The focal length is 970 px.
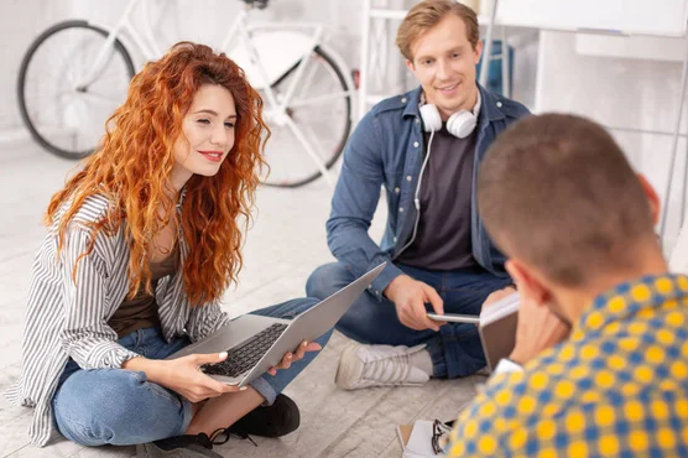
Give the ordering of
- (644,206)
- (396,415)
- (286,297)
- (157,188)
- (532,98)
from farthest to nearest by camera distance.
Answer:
(532,98), (286,297), (396,415), (157,188), (644,206)

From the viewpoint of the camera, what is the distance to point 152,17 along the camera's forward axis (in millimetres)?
4603

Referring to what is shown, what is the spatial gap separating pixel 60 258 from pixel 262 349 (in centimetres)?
46

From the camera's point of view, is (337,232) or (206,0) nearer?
(337,232)

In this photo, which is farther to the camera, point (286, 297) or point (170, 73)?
point (286, 297)

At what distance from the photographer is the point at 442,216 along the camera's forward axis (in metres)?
2.44

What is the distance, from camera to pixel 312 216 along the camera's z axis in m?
3.92

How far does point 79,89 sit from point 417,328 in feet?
9.34

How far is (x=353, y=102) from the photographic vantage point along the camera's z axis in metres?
4.28

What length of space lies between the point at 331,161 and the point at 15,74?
1.65 meters

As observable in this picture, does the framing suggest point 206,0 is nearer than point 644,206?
No

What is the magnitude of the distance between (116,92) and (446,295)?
2780 millimetres

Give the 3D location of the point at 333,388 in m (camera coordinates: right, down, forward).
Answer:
(-0.03, 0.39, 2.38)

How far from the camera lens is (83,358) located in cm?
187

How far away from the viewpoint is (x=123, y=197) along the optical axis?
1.91 m

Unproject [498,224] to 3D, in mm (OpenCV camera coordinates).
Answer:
(152, -4, 960)

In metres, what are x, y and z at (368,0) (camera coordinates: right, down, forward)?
(0.10, -0.93, 3.95)

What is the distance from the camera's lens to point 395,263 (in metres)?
2.51

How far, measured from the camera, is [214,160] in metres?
1.97

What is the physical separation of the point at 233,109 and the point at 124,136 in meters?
0.23

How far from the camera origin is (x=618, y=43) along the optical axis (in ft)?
11.3

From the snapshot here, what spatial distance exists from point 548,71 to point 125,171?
2.23 meters

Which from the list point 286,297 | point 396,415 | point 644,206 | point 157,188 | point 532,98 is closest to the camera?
point 644,206
